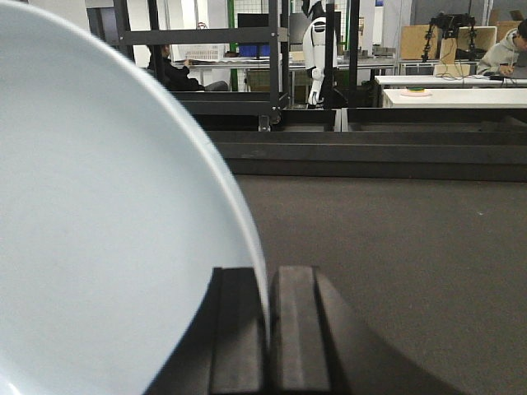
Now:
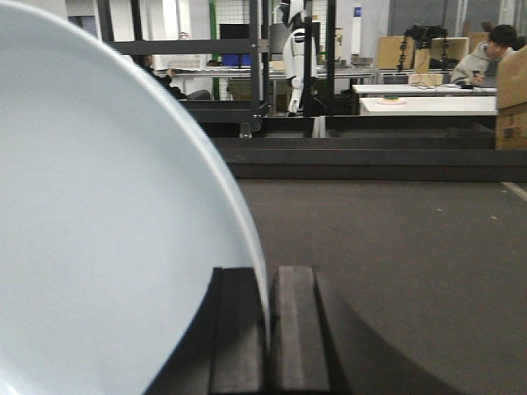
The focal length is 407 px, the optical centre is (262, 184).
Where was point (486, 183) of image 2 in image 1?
[526, 182]
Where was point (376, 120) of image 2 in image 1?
[402, 113]
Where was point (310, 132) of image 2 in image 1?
[331, 125]
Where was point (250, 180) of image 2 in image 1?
[270, 177]
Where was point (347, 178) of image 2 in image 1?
[374, 176]
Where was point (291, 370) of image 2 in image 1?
on the gripper
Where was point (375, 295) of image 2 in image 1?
[410, 311]
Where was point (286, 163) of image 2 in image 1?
[308, 159]
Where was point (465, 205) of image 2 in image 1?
[505, 207]
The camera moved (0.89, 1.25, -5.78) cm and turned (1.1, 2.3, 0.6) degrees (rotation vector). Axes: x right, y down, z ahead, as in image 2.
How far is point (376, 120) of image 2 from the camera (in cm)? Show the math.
Same point in image 1: (402, 113)
Lens distortion: small
With the camera's turn undone = (402, 113) rotated by (-1.1, -2.3, -0.6) degrees = (383, 121)
Parallax in x = 383 - 376 = 7 px, too small to triangulate
Depth ≈ 162.7 cm
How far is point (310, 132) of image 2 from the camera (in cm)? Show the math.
Same point in image 1: (331, 125)
Lens distortion: small
With the camera's turn undone = (331, 125) rotated by (-1.1, -2.3, -0.6) degrees = (314, 133)
Parallax in x = 314 - 310 = 4 px, too small to triangulate
Depth ≈ 167.5 cm
